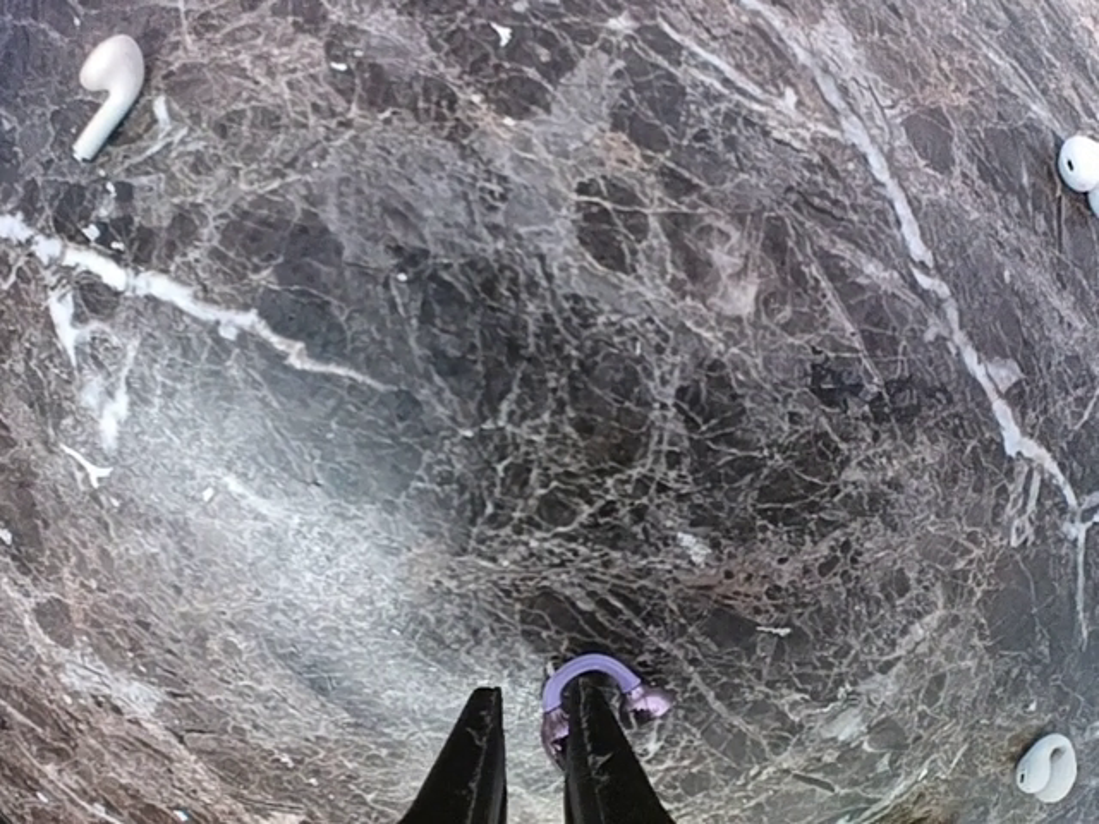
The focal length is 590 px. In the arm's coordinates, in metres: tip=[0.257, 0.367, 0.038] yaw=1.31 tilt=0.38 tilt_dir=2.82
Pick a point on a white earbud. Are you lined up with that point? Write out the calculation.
White earbud: at (112, 69)
Where the gripper would land: (533, 651)
Gap right in the picture ≈ -0.096 m
Gap up in the picture ≈ 0.133 m
Picture right, in the arm's axes = (cos(yaw), sin(yaw)) = (cos(1.31), sin(1.31)) = (0.258, 0.966)
Picture up, in the arm's axes = (-sin(yaw), cos(yaw)) = (-0.966, 0.258)
Move = gap right × picture right + gap up × picture up = -0.096 × (0.258, 0.966) + 0.133 × (-0.966, 0.258) = (-0.153, -0.058) m
Goal = tip + move = (0.257, 0.367) + (-0.153, -0.058) = (0.104, 0.309) m
Distance to move = √((-0.153)² + (-0.058)²) = 0.164 m
Lined up (within 0.02 m)? 0.164 ≥ 0.02, so no
